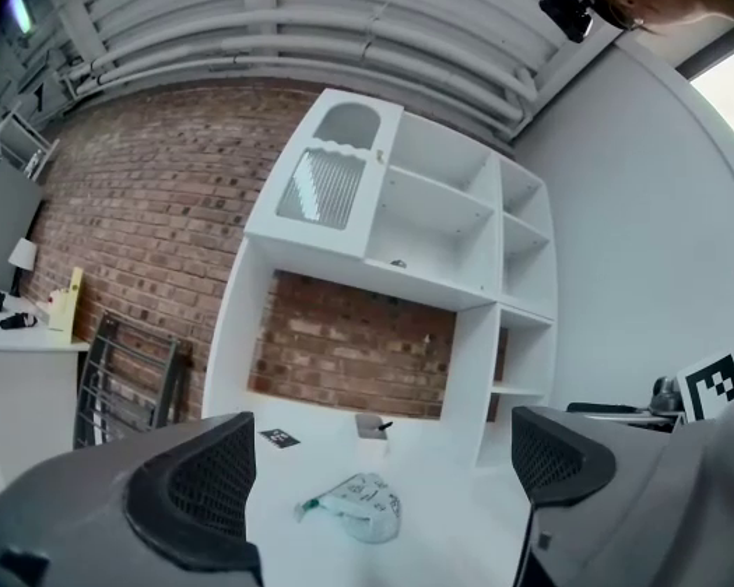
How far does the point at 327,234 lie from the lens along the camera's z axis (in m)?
0.495

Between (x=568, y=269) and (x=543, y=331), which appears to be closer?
(x=543, y=331)

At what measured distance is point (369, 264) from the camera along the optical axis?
513mm

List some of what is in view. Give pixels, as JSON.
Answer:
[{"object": "pouch", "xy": [357, 506]}]

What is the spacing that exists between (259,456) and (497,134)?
2.177m

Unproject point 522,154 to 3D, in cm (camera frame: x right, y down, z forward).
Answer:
(106.8, -101.6, 113.3)

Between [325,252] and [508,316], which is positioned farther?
[508,316]

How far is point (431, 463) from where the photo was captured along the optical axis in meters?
0.482

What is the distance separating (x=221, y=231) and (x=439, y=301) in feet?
2.939

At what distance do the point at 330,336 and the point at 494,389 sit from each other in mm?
567

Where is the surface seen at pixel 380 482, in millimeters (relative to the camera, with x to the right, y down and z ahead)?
(20, 363, 317)

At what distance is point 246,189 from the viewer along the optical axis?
0.831 m

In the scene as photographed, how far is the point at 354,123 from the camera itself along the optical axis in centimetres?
59.7

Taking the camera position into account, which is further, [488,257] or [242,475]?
[488,257]

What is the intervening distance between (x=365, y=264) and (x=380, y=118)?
1.776ft

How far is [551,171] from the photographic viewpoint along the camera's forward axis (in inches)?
34.50

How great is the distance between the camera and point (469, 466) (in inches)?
17.39

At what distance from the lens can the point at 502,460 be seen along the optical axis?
0.477 m
